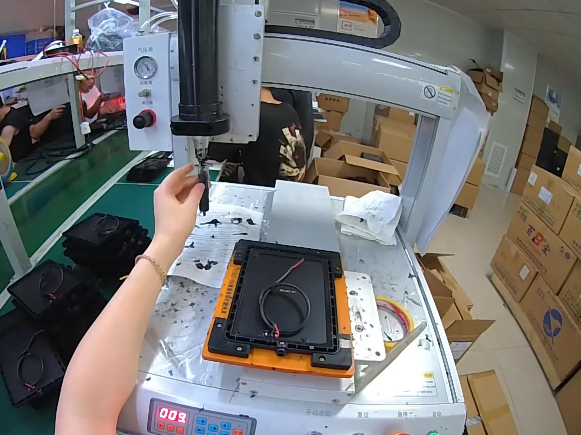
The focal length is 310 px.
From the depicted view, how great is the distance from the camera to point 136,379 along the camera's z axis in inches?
10.42

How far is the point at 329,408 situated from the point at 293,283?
152mm

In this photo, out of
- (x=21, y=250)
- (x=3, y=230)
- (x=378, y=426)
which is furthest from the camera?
(x=21, y=250)

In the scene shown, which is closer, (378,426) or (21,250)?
(378,426)

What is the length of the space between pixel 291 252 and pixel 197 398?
0.729 feet

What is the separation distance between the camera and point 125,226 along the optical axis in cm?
60.2

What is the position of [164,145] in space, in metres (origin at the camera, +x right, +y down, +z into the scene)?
(-0.236, -0.145, 0.546)

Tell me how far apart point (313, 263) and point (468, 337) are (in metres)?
0.937

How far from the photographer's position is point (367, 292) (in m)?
0.388

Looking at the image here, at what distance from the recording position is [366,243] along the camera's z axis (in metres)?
0.576

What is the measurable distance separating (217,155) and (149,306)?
104.5 cm

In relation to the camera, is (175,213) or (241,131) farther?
(241,131)

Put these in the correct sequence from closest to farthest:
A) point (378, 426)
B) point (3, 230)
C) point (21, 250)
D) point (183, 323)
point (378, 426) < point (183, 323) < point (3, 230) < point (21, 250)

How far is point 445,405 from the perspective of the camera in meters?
0.288

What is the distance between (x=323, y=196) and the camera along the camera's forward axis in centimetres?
66.3

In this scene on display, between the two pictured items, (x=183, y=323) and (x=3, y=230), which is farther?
(x=3, y=230)

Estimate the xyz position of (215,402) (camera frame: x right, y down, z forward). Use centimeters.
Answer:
(-7.2, 19.0, 26.7)

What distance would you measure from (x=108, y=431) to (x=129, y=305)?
5.54 inches

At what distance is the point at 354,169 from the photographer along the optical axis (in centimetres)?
225.4

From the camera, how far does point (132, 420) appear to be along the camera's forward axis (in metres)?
0.245

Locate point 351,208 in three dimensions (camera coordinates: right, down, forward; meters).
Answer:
(0.133, -0.021, 0.656)

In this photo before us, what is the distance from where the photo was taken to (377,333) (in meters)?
0.329

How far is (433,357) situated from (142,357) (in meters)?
0.377
